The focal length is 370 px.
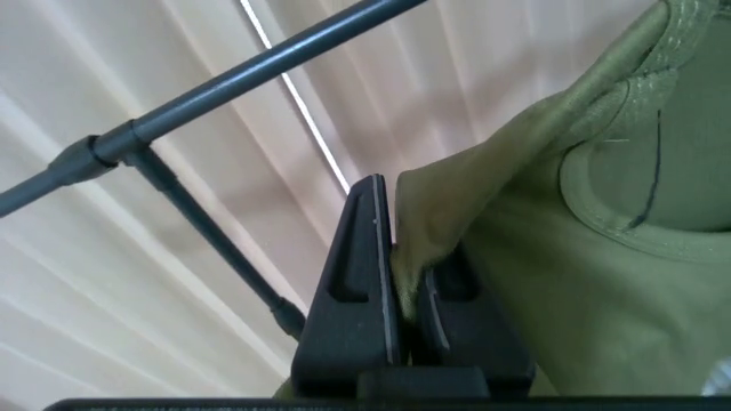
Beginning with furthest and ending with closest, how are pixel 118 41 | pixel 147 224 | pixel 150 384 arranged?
pixel 150 384, pixel 147 224, pixel 118 41

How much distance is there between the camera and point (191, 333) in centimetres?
88.4

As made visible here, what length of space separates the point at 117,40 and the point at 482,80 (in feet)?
1.745

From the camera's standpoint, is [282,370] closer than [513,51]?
No

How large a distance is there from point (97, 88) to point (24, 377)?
0.819 meters

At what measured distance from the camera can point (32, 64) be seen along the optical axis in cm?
50.8

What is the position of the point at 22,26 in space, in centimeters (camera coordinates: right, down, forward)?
(-45.0, -23.6, 48.3)

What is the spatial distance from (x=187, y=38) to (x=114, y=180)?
0.924 feet

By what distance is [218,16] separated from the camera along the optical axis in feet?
1.593

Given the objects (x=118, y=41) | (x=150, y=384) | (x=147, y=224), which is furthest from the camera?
(x=150, y=384)

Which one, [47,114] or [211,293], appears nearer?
[47,114]

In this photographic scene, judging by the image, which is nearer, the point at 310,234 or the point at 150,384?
the point at 310,234

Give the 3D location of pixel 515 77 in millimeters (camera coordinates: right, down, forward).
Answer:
(237, -198, 569)

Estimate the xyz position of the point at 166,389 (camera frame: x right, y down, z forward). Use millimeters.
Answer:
(-544, 513, 1006)

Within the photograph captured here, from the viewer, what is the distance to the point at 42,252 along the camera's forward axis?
69.1cm

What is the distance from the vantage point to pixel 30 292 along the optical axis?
735 millimetres

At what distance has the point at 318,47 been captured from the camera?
0.965 feet

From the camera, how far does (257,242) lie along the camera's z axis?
0.729 meters

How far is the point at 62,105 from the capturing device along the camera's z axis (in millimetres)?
543

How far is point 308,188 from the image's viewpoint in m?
0.662

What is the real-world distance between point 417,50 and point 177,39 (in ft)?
1.091

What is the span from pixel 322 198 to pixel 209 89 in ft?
1.271

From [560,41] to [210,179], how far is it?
0.596 m
